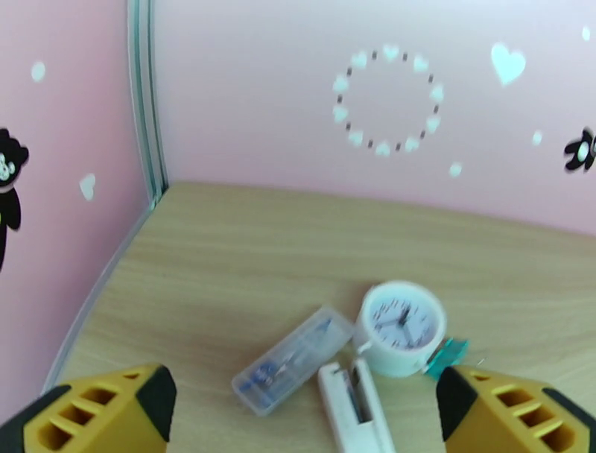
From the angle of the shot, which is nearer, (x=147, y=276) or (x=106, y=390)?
(x=106, y=390)

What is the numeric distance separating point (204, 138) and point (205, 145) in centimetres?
1.4

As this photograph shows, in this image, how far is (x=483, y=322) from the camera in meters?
0.317

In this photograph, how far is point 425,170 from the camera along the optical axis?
0.473m

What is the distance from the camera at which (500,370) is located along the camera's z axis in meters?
0.264

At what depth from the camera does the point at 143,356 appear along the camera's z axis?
25.9cm

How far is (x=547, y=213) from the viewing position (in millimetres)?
488

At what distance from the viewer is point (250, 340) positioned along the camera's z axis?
0.952 ft

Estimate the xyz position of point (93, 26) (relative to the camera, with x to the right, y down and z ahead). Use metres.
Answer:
(-0.300, -0.294, 0.274)

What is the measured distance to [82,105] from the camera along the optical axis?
30.9 centimetres

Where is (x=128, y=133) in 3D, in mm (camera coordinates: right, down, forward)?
(-294, -168, 437)

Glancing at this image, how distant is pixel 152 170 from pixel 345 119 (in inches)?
13.59

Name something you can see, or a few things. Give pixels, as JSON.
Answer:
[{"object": "clear case", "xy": [293, 360]}]

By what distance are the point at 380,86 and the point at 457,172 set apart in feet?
0.632

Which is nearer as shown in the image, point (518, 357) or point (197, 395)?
point (197, 395)

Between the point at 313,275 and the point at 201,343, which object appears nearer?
the point at 201,343

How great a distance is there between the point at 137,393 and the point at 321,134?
439 mm

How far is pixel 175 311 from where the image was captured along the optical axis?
1.002 ft
